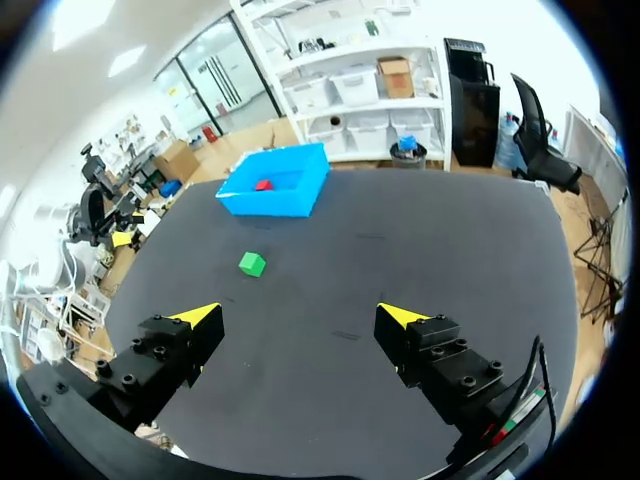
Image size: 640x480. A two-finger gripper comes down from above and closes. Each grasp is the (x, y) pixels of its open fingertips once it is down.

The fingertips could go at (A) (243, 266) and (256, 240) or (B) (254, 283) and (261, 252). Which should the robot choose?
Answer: B

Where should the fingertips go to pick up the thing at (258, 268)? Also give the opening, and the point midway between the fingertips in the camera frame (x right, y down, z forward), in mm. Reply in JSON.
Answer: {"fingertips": [[247, 281], [262, 253]], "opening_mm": 58, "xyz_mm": [-94, 60, 363]}

